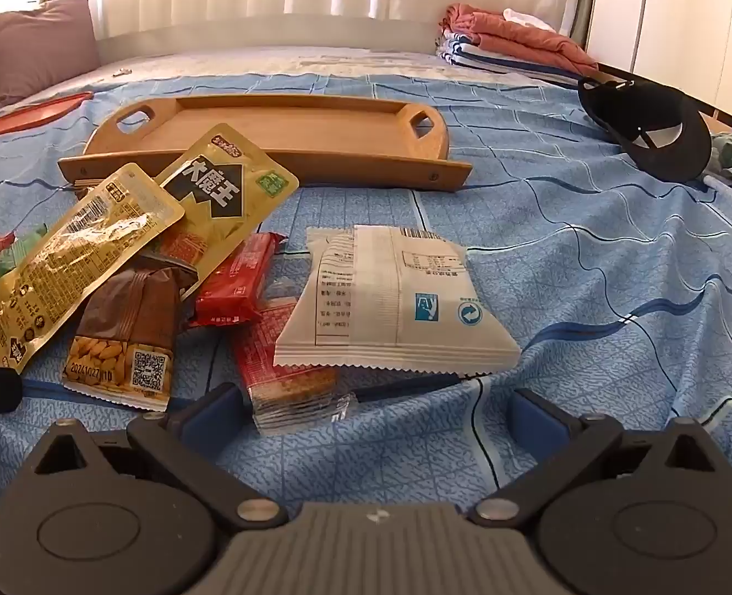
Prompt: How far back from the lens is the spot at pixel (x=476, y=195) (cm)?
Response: 32.0 cm.

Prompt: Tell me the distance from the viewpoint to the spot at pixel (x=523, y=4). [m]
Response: 1.379 m.

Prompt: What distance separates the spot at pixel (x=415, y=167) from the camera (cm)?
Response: 31.7 cm.

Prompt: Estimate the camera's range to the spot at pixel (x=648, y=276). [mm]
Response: 222 mm.

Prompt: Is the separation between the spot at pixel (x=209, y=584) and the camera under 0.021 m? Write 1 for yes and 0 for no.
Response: 0

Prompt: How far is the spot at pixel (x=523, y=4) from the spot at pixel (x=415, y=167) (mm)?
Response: 1721 mm.

